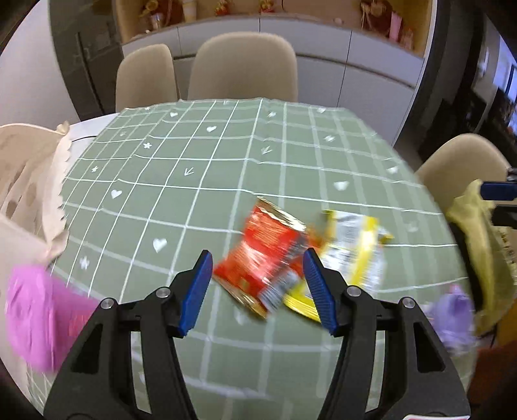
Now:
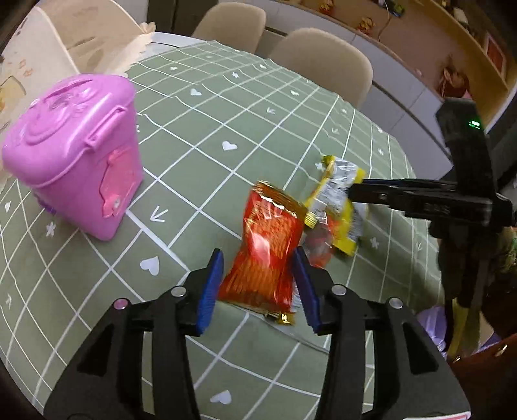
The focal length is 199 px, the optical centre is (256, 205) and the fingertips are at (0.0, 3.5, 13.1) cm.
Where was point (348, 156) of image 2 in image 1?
[287, 174]
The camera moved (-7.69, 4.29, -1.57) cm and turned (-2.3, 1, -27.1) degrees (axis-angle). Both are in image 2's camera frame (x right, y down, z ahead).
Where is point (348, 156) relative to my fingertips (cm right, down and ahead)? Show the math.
Same point in image 1: (287, 174)
Lens distortion: too large to triangulate
Depth by eye ≈ 24.7 cm
Right of the camera ≈ 12.6 cm
Down from the camera ≈ -6.8 cm
Offset = (right, down, depth) − fingertips = (12.6, -6.8, 24.7) − (0.0, 3.5, 13.1) = (12.6, -10.3, 11.6) cm
Between the fingers? no
